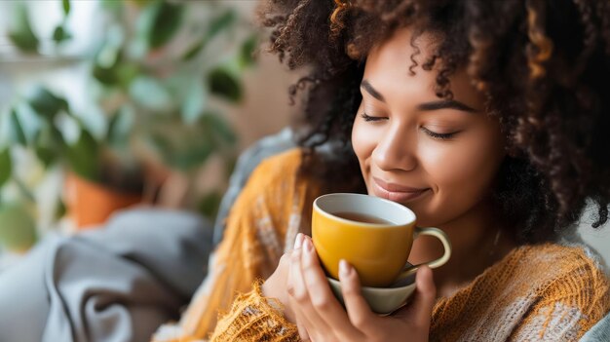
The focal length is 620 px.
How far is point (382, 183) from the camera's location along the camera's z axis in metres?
0.75

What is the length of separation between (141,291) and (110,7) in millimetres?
733

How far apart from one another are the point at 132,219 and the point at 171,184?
1.26 feet

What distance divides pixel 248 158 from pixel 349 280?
25.5 inches

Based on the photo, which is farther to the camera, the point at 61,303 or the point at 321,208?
the point at 61,303

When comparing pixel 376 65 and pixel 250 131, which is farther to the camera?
pixel 250 131

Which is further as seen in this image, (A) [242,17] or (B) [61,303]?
(A) [242,17]

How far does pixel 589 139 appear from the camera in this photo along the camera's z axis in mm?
667

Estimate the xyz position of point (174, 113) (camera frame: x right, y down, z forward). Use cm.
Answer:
(-34, -15, 161)

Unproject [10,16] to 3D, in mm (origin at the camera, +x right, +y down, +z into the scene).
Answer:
(-689, -362, 1453)

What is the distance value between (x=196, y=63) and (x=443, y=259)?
109 centimetres

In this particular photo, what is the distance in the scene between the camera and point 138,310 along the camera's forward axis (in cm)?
114

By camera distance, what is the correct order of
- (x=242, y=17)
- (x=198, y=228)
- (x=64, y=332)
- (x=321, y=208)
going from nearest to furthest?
(x=321, y=208), (x=64, y=332), (x=198, y=228), (x=242, y=17)

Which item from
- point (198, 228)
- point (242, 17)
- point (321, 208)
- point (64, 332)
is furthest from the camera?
point (242, 17)

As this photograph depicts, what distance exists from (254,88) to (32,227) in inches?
29.7

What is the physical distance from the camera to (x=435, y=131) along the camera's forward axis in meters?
0.69

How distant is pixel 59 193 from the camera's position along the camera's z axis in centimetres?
159

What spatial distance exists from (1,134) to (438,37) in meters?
0.99

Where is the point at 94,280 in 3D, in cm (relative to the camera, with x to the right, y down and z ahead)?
(-38, 20, 112)

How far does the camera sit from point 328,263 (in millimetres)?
650

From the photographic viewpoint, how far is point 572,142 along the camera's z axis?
664 mm

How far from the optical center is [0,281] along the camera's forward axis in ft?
3.57

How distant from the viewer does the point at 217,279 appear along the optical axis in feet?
3.29
